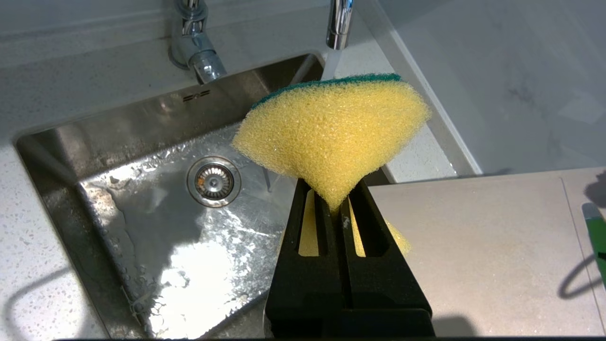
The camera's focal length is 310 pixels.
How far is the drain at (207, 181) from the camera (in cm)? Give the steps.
Real size ≈ 10.8 cm
Edges: (187, 181), (240, 181)
Size in the image = 240 - 187 = 53 px
Depth = focal length * real size / size in the image = 310 * 10.8 / 53 = 63.2 cm
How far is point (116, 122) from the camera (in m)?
0.46
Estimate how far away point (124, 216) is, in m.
0.56
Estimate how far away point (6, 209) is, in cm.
35.4
